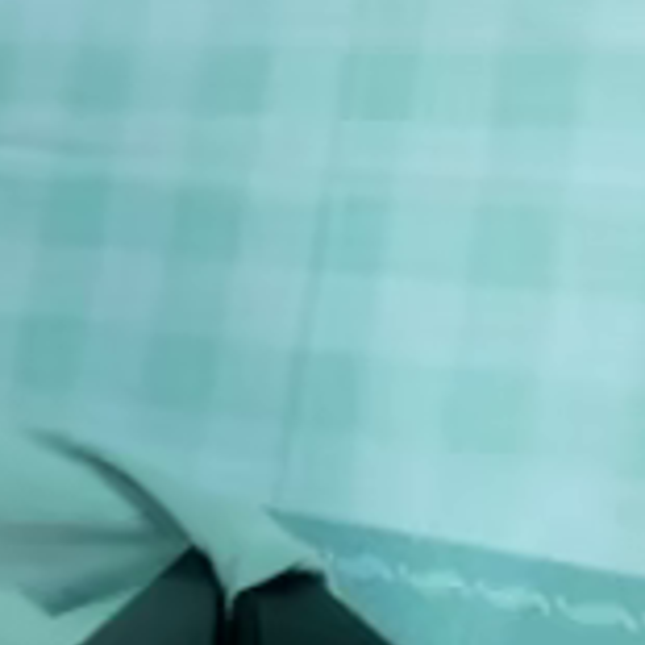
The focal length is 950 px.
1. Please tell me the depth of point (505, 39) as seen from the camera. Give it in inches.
19.2
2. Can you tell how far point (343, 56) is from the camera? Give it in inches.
19.9
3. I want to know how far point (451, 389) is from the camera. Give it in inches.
18.1
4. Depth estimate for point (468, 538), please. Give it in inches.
17.5
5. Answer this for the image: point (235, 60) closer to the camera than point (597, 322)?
Nope.
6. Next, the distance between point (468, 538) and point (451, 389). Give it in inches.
2.8
